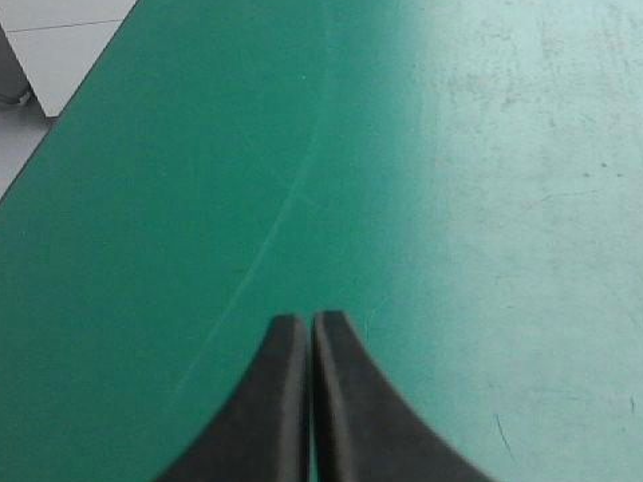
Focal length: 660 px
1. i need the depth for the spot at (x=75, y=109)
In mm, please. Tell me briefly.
Measured from the camera, the spot at (x=75, y=109) is 491 mm away.
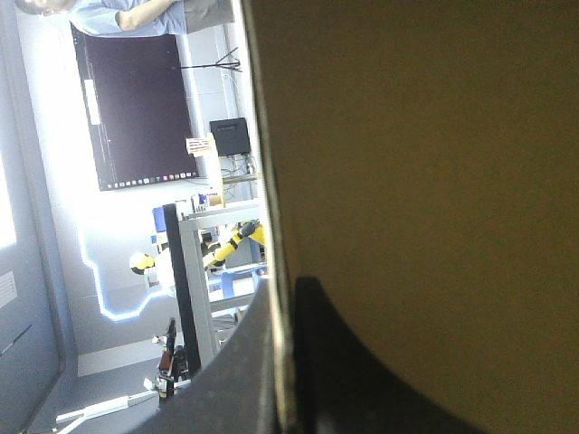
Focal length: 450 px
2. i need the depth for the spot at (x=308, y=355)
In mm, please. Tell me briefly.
Measured from the camera, the spot at (x=308, y=355) is 81 mm away.
